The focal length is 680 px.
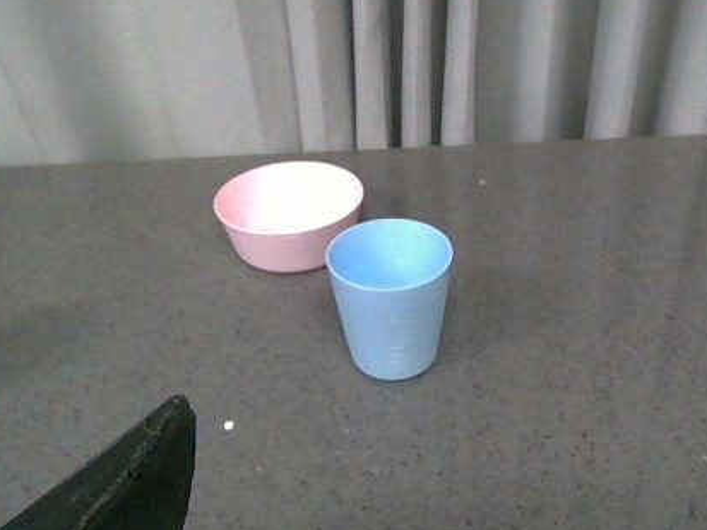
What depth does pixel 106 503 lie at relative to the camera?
0.256 feet

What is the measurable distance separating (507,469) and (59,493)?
32.3 cm

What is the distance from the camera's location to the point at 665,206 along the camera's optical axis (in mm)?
594

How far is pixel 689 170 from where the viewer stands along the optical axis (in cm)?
64.9

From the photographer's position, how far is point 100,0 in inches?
26.04

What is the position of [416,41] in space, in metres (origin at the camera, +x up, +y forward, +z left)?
(0.218, 0.661, -0.063)

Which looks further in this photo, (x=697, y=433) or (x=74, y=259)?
(x=74, y=259)

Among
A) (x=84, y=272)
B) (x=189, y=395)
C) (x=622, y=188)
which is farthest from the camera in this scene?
(x=622, y=188)

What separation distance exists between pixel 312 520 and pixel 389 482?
0.148 feet

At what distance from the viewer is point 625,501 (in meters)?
0.344

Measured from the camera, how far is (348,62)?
68.4 cm

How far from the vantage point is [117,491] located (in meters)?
0.080

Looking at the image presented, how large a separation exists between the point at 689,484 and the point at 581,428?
65 mm

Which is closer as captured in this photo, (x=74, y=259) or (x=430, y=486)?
(x=430, y=486)

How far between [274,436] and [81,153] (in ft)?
1.574

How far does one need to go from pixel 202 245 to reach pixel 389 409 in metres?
0.250

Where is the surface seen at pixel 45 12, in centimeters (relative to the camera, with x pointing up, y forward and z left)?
(24.0, 66.9, 29.0)

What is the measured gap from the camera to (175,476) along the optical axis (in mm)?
94

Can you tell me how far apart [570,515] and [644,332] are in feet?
0.537

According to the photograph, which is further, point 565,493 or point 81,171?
point 81,171

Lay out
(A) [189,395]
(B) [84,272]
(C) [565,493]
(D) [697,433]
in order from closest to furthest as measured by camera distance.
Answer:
(C) [565,493], (D) [697,433], (A) [189,395], (B) [84,272]

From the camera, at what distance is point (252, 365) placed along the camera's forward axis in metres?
0.456

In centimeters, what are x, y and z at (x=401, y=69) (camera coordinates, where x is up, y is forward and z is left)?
(20.1, 69.4, -5.0)
